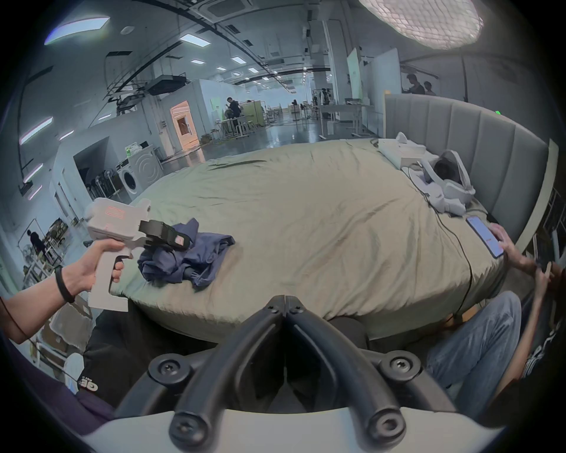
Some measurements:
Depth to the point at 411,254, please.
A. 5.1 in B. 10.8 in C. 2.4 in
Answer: B
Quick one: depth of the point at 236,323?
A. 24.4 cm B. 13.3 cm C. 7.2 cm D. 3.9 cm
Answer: A
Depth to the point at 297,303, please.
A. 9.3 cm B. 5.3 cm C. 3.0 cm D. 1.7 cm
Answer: A
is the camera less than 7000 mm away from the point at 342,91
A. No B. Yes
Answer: B
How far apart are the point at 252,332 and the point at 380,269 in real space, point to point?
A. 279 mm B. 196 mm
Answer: A
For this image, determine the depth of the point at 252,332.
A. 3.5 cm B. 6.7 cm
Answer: B
